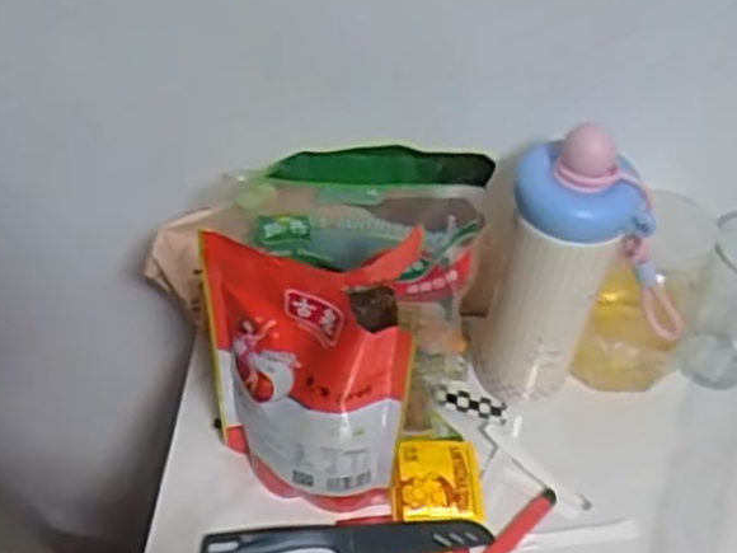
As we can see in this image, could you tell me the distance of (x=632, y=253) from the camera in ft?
1.916

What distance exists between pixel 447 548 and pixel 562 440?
0.438 ft

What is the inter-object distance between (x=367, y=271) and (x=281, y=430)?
14.1 centimetres

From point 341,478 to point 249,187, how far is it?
8.17 inches

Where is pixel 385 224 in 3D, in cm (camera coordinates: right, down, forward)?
(1.2, -3.6, 61.8)

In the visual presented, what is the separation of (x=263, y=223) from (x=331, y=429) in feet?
0.504

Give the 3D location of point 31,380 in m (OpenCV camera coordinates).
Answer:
(-0.328, 0.101, 0.846)

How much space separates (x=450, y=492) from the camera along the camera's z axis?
2.058 ft

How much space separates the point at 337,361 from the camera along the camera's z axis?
0.501 m

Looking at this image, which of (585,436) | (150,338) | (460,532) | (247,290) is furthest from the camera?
(150,338)

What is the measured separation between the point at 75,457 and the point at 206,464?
32.3cm

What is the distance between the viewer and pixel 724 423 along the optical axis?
2.305 ft

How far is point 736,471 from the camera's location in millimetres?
673

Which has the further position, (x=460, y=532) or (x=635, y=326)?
(x=635, y=326)

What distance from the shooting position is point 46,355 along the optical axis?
828 millimetres

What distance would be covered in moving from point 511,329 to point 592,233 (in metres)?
0.113

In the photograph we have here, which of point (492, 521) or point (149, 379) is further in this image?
point (149, 379)

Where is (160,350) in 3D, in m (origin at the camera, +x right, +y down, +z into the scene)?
(-0.193, 0.069, 0.814)

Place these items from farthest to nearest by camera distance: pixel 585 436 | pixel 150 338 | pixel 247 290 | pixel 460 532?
1. pixel 150 338
2. pixel 585 436
3. pixel 460 532
4. pixel 247 290

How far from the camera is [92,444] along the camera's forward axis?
88.4cm

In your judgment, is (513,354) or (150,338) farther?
(150,338)

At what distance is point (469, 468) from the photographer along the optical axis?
638mm

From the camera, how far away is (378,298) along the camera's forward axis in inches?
20.24
